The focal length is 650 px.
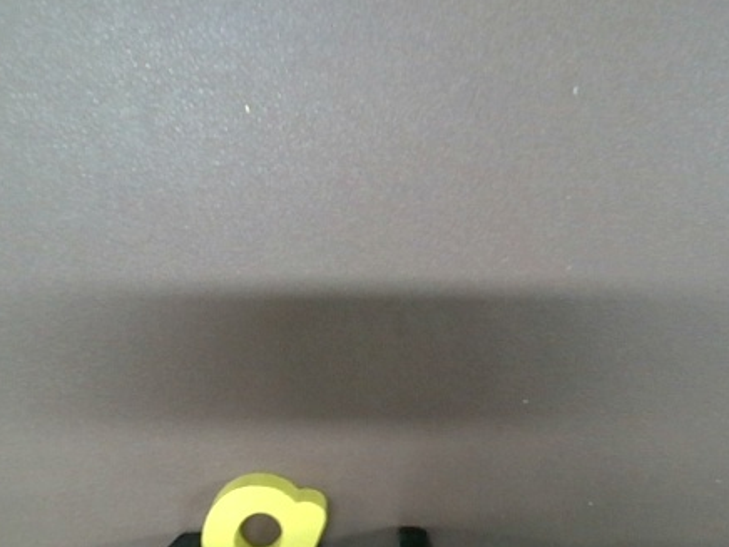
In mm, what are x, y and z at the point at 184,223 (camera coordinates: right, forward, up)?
(-39, 139, 11)

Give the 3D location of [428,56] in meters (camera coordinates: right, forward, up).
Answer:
(0.013, 0.141, 0.046)

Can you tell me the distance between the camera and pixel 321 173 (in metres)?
0.14

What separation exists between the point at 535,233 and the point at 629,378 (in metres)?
0.04

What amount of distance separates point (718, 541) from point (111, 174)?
166 mm

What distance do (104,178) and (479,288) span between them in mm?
84

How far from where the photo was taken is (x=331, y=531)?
148 mm

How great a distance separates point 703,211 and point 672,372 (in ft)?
0.12

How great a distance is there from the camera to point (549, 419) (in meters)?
0.15

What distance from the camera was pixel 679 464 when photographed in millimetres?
154

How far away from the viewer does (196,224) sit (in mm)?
139

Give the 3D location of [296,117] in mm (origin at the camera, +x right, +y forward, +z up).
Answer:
(-14, 139, 33)

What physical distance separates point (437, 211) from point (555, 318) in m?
0.04

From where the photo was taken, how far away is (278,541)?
14.2cm

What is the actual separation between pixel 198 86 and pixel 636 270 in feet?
0.34

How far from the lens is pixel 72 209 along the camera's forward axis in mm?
136

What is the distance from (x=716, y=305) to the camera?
151 millimetres

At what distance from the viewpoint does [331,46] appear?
138mm
